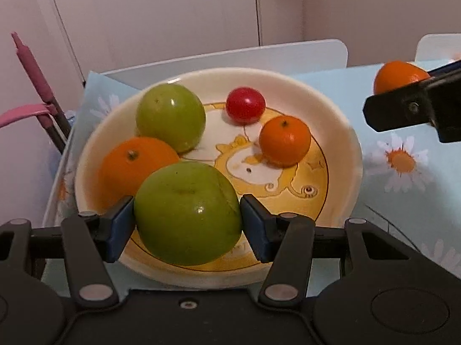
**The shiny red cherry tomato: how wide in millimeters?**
34

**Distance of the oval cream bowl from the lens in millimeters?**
201

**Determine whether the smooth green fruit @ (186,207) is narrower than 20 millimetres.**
no

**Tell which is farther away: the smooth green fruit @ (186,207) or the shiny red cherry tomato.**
shiny red cherry tomato

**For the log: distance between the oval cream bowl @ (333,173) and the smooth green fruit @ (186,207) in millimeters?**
128

